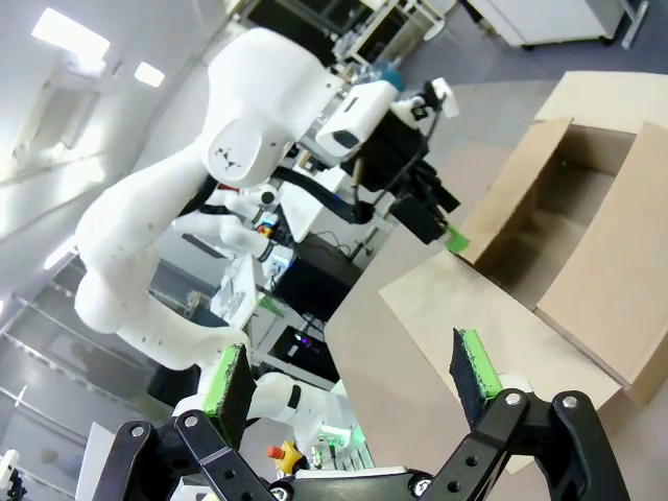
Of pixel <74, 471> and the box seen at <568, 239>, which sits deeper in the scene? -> Pixel <74, 471>
